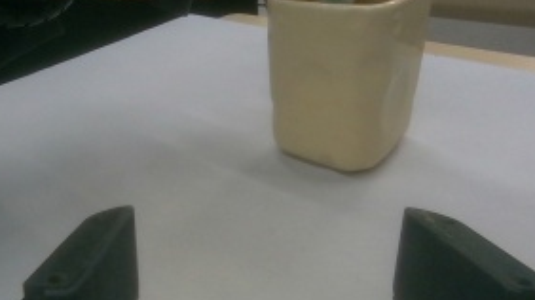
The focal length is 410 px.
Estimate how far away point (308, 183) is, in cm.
28.7
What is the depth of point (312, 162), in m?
0.31
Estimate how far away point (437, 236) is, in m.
0.09
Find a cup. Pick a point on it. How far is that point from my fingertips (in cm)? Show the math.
Where the fingertips would meet: pixel (261, 229), depth ≈ 11.2 cm
Cup: pixel (346, 48), depth ≈ 23.2 cm
Forward = object depth - fingertip depth = 23.2 - 11.2 = 12.0 cm
Right of the fingertips ≈ 5.7 cm
Down from the fingertips ≈ -9.5 cm
Distance = sqrt(forward^2 + right^2 + down^2) = sqrt(12.0^2 + 5.7^2 + (-9.5)^2) = 16.3 cm
